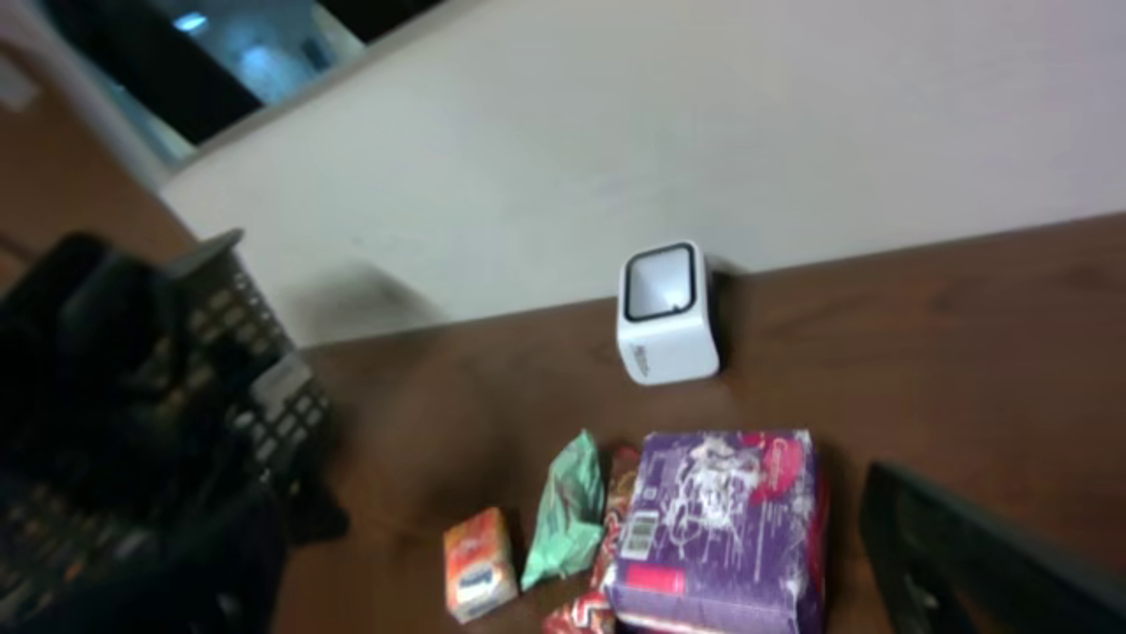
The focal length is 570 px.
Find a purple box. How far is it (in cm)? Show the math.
Pixel: (722, 548)
Edges: (624, 528), (821, 532)
Size in the image = √((821 - 624)² + (532 - 528)²) = 197 px
Actual size ≈ 11.6 cm
Distance = focal length · actual size / size in the image = 570 · 11.6 / 197 = 33.6 cm
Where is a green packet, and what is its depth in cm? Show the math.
Pixel: (569, 518)
Edges: (557, 575), (592, 436)
Size in the image = √((592 - 557)² + (575 - 436)²) = 143 px
Actual size ≈ 10.7 cm
Distance = focal length · actual size / size in the image = 570 · 10.7 / 143 = 42.7 cm
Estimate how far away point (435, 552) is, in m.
0.507
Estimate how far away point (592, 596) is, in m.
0.361
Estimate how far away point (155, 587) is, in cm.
6.4
